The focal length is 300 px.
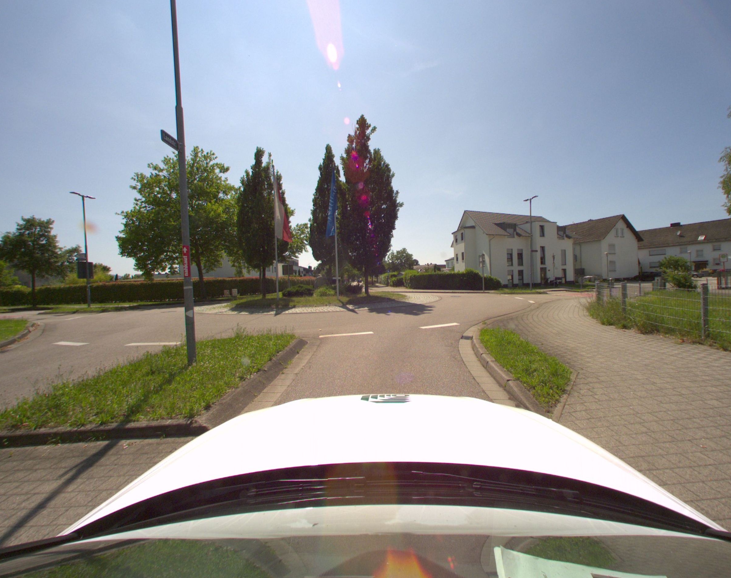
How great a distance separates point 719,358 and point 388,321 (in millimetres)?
7645

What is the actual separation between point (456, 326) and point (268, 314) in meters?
8.48

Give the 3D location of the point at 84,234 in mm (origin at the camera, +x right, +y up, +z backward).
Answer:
(-20024, 3871, -22326)

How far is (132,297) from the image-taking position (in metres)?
36.6

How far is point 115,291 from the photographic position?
3650 cm

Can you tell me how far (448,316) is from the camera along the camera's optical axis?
1122 cm

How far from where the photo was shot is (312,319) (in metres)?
11.6

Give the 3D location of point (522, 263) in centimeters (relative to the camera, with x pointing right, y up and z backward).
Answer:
(2140, 340, -3892)

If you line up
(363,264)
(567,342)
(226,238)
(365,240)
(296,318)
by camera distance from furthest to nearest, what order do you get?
(226,238) → (363,264) → (365,240) → (296,318) → (567,342)

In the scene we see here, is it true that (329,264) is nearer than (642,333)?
No

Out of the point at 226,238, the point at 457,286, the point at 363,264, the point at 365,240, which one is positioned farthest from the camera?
the point at 457,286

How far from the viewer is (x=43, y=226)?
2794 centimetres

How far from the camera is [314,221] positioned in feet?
83.1

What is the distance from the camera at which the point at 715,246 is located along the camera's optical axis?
55232 millimetres

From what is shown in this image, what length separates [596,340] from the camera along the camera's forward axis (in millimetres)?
6051

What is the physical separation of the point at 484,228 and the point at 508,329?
32954mm

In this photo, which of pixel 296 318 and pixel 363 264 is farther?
pixel 363 264

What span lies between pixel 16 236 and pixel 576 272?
63.2m

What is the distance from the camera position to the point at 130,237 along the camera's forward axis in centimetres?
2644

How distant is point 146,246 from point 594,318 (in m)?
31.1

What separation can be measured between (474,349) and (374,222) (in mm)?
13969

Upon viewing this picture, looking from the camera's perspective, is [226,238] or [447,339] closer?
[447,339]

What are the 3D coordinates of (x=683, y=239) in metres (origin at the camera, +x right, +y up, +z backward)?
(68.65, 10.48, -59.96)
